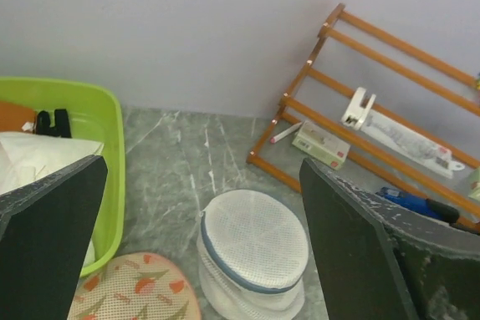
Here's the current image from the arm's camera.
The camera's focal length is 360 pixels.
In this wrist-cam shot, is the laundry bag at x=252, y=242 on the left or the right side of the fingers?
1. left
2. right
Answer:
2
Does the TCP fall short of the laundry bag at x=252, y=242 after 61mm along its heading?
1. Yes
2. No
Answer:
1
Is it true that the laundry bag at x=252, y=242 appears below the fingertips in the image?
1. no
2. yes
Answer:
2
